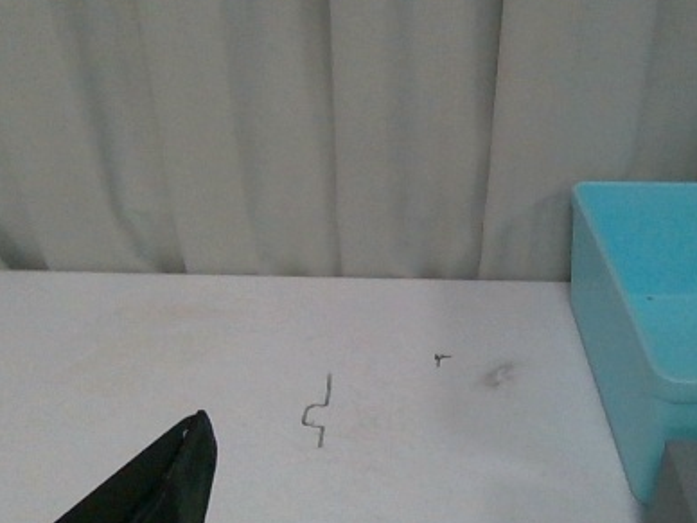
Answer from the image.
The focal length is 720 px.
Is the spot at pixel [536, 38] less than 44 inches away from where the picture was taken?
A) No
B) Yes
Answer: B
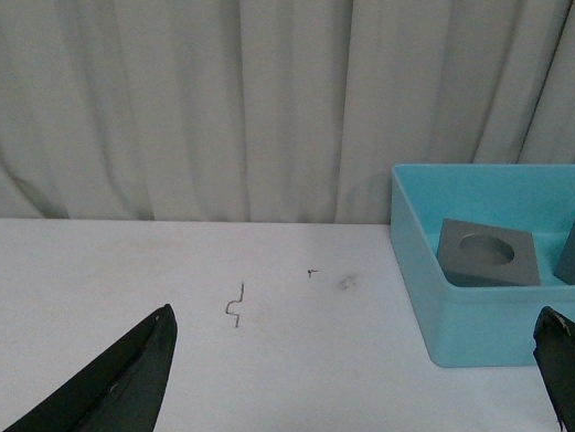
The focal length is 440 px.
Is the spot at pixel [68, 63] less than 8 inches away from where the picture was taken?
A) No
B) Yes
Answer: A
